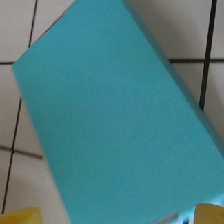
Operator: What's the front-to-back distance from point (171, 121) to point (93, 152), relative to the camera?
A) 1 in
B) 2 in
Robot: A)
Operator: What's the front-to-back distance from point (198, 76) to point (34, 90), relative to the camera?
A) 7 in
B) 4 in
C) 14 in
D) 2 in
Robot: D)
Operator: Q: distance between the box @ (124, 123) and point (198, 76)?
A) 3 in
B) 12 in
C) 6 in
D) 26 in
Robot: A)
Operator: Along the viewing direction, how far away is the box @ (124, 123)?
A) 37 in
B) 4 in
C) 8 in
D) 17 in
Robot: C)
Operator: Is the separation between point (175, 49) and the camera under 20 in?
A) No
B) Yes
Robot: B)
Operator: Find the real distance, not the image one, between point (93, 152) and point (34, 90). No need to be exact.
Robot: 4 in
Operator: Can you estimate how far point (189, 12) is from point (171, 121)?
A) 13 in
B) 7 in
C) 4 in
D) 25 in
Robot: C)
